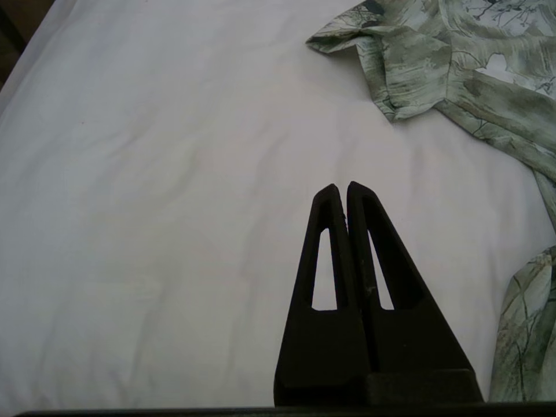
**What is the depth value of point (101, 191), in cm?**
From the lens, point (101, 191) is about 33.7 centimetres away.

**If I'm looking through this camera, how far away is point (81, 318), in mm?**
Point (81, 318) sits 286 millimetres from the camera.

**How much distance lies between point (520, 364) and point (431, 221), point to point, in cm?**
The distance of point (520, 364) from point (431, 221) is about 11.7 centimetres.

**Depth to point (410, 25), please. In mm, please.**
Point (410, 25) appears at a camera distance of 398 millimetres.

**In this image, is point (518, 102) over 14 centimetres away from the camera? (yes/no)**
Yes

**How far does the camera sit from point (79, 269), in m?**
Point (79, 269) sits 0.306 metres from the camera.

